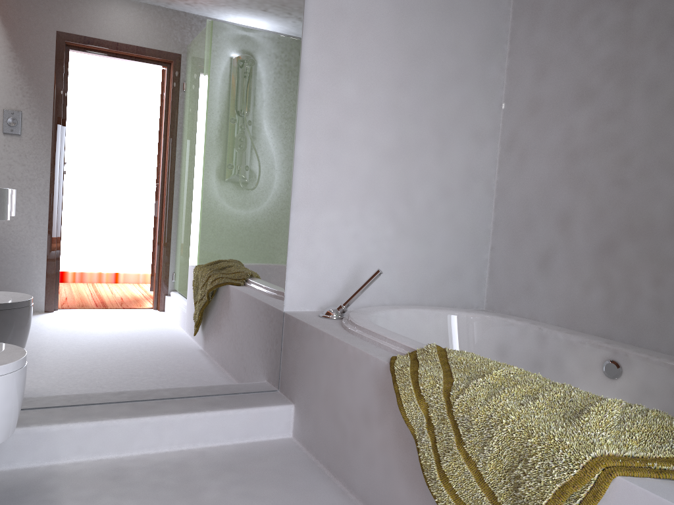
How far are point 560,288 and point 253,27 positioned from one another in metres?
1.61

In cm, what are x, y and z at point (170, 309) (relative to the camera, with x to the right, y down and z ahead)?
(-61, 21, 213)

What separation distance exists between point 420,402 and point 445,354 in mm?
190

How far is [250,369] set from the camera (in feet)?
7.54

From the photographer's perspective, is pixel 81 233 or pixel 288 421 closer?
pixel 81 233

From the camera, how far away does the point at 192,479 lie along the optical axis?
1820 mm

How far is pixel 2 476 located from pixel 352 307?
1377 millimetres

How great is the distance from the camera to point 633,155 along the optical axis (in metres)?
2.14

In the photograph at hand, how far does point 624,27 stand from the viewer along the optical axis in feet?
7.21

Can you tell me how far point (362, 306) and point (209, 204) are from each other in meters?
0.80

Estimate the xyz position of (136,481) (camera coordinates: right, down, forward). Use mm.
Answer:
(-611, 700, 1780)

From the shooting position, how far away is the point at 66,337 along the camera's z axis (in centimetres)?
199

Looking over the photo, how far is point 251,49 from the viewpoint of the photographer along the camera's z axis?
218 centimetres

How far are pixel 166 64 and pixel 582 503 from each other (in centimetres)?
183

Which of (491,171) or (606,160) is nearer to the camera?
(606,160)

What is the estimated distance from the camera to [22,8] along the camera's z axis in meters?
1.84

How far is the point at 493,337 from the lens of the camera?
2.43 metres

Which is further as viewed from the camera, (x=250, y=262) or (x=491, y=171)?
(x=491, y=171)

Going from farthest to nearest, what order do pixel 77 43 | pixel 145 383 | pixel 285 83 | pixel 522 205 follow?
pixel 522 205 → pixel 285 83 → pixel 145 383 → pixel 77 43

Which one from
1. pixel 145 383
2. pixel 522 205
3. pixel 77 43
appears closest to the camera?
pixel 77 43

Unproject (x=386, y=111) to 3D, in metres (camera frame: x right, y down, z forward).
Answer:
(0.21, -0.60, 2.49)

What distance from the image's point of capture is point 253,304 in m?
2.28

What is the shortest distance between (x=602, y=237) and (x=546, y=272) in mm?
309
